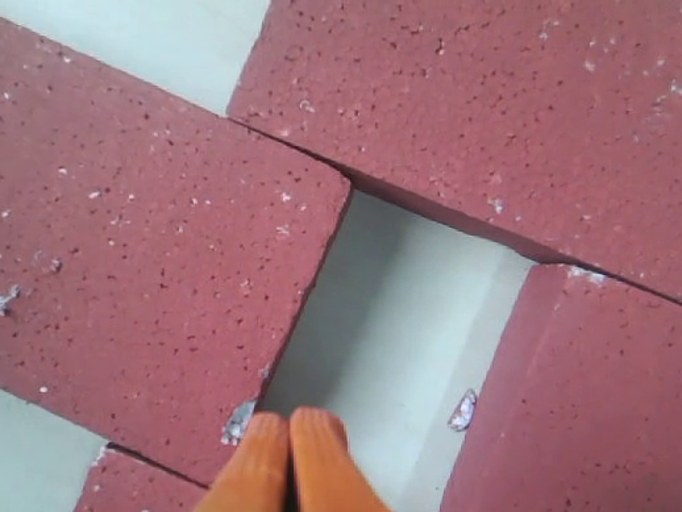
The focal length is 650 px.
Q: Which side of the fingers is the brick at [582, 494] on, and how far over (meters)? Just the number. Count right as positive.
A: 0.097
Q: Please estimate how far the propped dark-red paver at [161, 236] lies ahead of the gripper tips along its pointing axis. In meters, please. Just the number.
A: 0.118
Q: The propped dark-red paver at [161, 236], left of the hand or right of it?
A: left
Q: How far in front of the tool tip does the brick at [582, 494] sit along the gripper's pointing direction, ignoring sideways offset (meters)? Just the number.
A: 0.079
